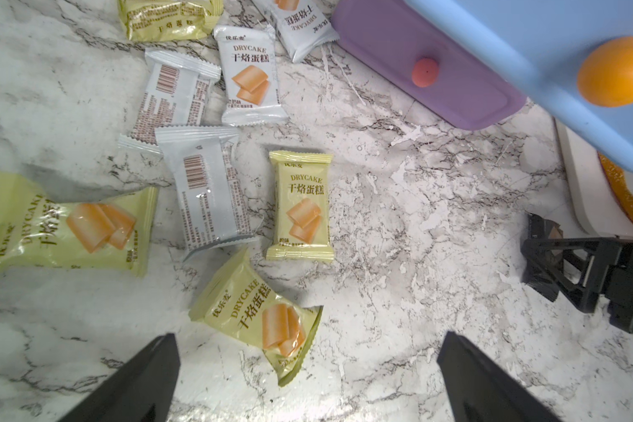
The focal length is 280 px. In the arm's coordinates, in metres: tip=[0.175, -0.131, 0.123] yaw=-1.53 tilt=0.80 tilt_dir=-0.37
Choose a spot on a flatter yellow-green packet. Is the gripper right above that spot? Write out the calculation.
Flatter yellow-green packet: at (239, 306)
Going straight down, the gripper lands at: (249, 309)
Error right in the image ≈ -0.007 m
Error up in the image ≈ 0.002 m
Image right, in the arm's axes = (cos(yaw), sin(yaw)) = (cos(-1.53), sin(-1.53)) = (0.041, -0.999)
Image up, in the arm's axes = (-sin(yaw), cos(yaw)) = (0.999, 0.041)
Move = error right × image right + error up × image up = -0.007 × (0.041, -0.999) + 0.002 × (0.999, 0.041) = (0.002, 0.007) m
New position = tip + move = (0.175, -0.131) + (0.002, 0.007) = (0.177, -0.124) m
Length of the move = √(0.002² + 0.007²) = 0.007 m
Lined up (within 0.02 m)? 0.007 < 0.02, so yes
